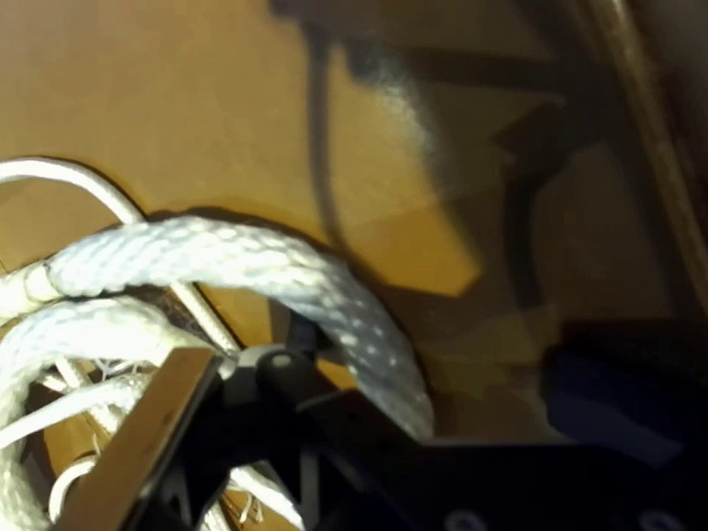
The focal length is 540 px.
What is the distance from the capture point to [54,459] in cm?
22.6

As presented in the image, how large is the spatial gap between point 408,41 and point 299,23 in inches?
1.13

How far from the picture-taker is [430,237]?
14.7 cm

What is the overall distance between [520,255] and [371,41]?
0.07 m

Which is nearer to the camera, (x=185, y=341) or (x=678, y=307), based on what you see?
(x=678, y=307)

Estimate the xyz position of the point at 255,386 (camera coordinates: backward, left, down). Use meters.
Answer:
(-0.117, 0.021, 0.026)

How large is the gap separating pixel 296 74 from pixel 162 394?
88 mm

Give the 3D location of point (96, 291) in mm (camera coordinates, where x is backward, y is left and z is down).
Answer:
(-180, 87, 9)

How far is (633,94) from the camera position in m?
0.12

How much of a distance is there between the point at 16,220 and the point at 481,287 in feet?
0.54

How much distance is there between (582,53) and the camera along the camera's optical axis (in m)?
0.12

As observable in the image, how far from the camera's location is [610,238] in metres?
0.14

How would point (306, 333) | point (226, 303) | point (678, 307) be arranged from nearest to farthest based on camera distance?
point (678, 307) < point (306, 333) < point (226, 303)

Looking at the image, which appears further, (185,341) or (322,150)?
(185,341)

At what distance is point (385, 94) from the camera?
0.453ft

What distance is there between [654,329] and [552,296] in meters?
0.03

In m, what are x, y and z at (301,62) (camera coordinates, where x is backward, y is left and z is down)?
(-0.141, 0.014, -0.053)

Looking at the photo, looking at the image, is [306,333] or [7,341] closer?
[306,333]

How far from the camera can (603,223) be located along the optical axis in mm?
134

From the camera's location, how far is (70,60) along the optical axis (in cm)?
16.4

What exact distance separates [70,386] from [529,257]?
0.571 ft

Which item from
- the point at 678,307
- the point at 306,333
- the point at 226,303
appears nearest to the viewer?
the point at 678,307

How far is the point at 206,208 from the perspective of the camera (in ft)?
0.55
